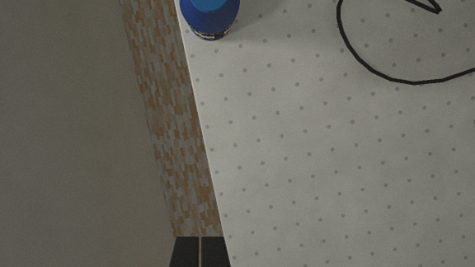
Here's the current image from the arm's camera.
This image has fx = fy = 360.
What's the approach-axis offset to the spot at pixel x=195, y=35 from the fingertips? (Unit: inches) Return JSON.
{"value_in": 12}
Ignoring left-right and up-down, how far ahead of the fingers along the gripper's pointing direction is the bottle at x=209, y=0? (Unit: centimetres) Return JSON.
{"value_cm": 14}
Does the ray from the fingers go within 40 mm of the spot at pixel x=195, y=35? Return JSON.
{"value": false}
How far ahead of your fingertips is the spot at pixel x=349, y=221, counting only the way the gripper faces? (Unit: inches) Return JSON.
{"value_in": 12}
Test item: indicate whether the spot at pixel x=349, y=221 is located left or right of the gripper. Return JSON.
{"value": "right"}
